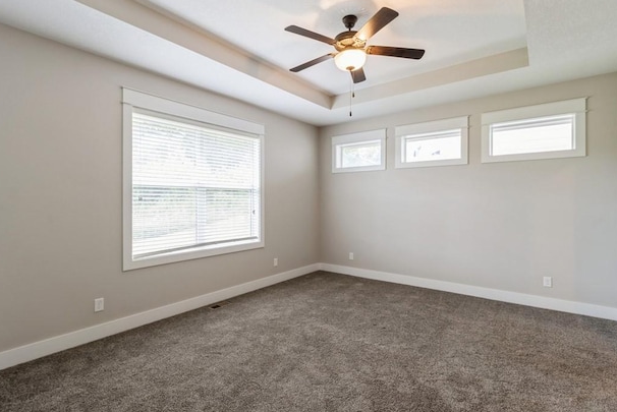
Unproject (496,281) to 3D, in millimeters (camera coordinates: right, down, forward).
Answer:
(2487, 997, 3943)

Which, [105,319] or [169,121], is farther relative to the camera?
[169,121]

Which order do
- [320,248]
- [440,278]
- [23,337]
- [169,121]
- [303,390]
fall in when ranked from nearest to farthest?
1. [303,390]
2. [23,337]
3. [169,121]
4. [440,278]
5. [320,248]

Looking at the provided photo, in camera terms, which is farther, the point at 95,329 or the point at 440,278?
the point at 440,278

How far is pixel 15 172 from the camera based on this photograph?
2471 mm

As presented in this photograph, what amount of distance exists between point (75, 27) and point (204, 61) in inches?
39.9

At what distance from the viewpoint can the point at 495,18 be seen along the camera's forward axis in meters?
2.63

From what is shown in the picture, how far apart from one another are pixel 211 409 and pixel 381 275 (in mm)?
3559

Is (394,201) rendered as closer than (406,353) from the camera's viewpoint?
No

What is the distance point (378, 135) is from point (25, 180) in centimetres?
434

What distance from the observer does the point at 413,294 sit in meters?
4.17

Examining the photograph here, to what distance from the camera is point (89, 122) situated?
287 cm

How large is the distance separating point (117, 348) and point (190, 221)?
1.53 metres

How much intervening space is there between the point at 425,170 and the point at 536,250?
1.74 meters

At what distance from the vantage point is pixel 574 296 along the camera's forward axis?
345 cm

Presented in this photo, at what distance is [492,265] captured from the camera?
13.0ft

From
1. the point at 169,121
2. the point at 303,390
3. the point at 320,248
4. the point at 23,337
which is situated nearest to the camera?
the point at 303,390

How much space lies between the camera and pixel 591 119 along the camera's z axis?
337 centimetres

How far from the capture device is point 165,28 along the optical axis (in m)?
2.66

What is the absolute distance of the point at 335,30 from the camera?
2863mm

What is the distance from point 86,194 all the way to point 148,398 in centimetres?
191

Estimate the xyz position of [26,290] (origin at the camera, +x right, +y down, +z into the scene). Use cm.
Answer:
(-232, 70, 251)

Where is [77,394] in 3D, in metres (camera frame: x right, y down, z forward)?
(-1.57, 1.28, 2.06)
